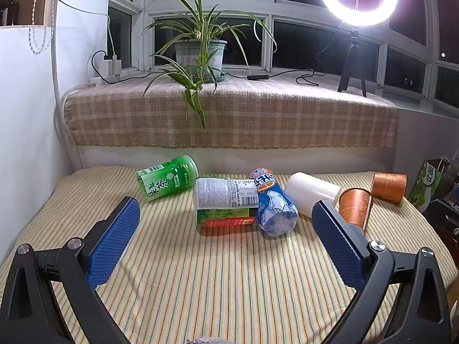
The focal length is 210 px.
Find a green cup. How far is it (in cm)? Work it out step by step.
Pixel: (176, 175)
Endpoints: (163, 163), (173, 192)
Span in the image = √((173 - 163)² + (192 - 163)²) = 31 px
Real span ≈ 6.1 cm
Depth = focal length · real span / span in the image = 210 · 6.1 / 31 = 41.3 cm
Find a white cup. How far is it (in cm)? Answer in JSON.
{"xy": [303, 189], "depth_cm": 34.5}
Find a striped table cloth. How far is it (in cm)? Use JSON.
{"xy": [180, 282], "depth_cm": 23.1}
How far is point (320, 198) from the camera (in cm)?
32.1
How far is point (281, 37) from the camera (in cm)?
109.3
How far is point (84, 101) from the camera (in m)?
0.427
